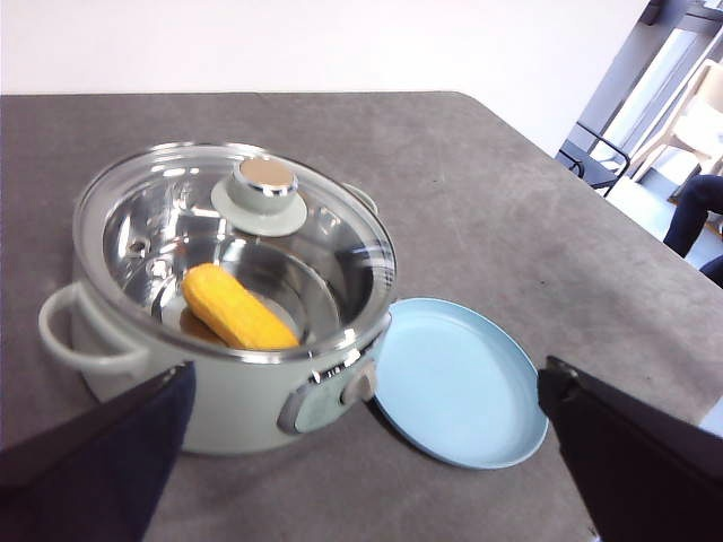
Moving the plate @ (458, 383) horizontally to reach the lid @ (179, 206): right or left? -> left
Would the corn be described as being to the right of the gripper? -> no
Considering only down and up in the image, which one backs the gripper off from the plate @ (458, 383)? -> up
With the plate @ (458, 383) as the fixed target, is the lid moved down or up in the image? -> down
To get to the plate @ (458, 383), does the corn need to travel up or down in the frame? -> down
